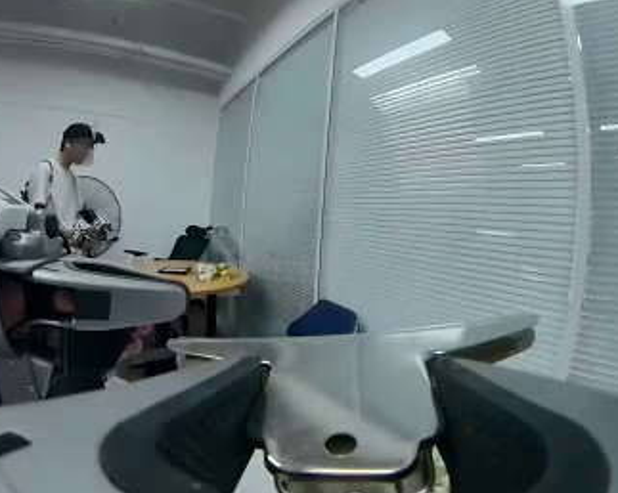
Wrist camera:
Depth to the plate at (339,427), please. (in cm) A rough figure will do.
8 cm
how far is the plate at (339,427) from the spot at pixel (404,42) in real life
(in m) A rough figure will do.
1.32 m
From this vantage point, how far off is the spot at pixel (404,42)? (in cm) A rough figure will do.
98 cm
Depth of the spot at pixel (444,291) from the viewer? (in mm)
870 mm
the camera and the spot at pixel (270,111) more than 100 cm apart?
yes
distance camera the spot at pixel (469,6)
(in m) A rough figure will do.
0.72 m
